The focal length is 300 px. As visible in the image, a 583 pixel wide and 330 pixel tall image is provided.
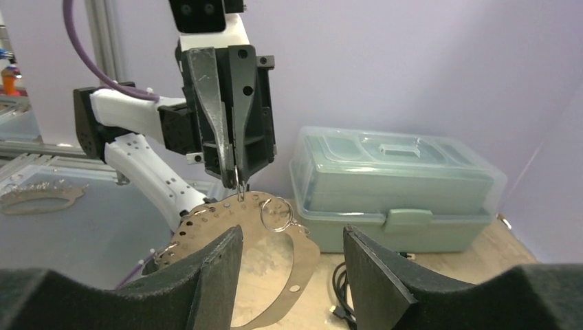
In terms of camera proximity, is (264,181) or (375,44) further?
(264,181)

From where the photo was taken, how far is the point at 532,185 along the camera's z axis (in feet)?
2.554

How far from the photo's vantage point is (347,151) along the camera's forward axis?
1.927ft

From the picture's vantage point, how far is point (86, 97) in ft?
1.486

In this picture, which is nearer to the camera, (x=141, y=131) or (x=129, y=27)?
(x=141, y=131)

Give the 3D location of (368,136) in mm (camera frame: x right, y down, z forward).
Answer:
(159, -73, 671)

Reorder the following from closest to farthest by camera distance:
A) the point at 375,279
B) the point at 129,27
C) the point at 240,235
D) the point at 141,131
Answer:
the point at 375,279
the point at 240,235
the point at 141,131
the point at 129,27

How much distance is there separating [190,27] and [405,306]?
0.261 meters

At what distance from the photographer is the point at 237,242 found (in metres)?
0.127

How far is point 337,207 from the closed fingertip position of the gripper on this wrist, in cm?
42.8

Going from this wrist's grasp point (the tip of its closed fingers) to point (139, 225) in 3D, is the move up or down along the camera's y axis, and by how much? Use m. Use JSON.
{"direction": "down", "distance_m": 0.093}

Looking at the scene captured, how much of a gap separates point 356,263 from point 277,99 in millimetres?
620

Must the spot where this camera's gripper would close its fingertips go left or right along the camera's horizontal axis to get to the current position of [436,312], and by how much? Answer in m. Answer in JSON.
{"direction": "right", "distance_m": 0.025}

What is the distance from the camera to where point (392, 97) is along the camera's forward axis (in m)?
0.700

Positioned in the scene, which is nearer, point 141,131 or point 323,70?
point 141,131

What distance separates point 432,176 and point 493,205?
0.613 ft

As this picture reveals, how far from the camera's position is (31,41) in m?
0.751

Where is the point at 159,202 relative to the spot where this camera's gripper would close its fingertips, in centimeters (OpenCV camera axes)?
(-22.1, 2.8, 33.3)

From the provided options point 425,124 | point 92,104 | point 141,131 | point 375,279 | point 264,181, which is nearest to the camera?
point 375,279

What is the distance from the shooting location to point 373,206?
572 millimetres

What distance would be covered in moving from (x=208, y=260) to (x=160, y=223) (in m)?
0.613

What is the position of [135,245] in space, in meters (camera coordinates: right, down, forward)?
(-0.313, 0.148, 0.573)

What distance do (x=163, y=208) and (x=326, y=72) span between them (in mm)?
438

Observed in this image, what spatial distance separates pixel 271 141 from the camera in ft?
0.870

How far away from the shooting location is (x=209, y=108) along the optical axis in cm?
21.9

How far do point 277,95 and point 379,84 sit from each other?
0.776 feet

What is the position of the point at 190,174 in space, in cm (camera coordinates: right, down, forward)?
(-28.1, 1.6, 79.0)
